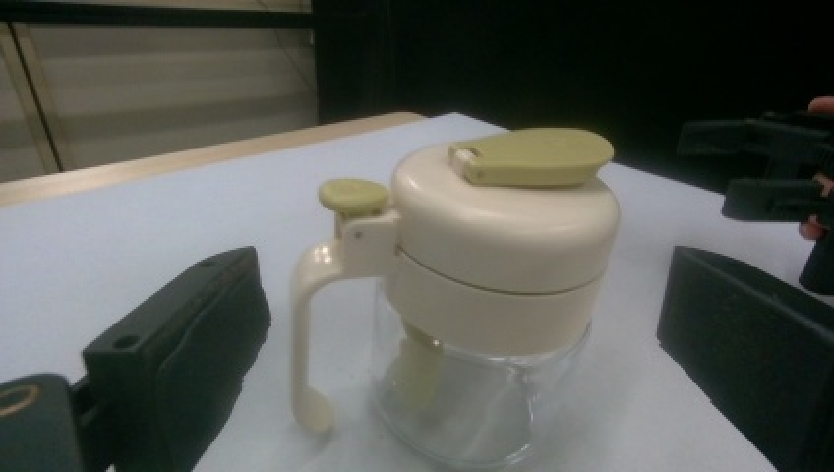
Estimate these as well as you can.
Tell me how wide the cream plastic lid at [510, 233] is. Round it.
I'd say 3 in.
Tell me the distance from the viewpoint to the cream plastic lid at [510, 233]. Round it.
Maybe 5 in.
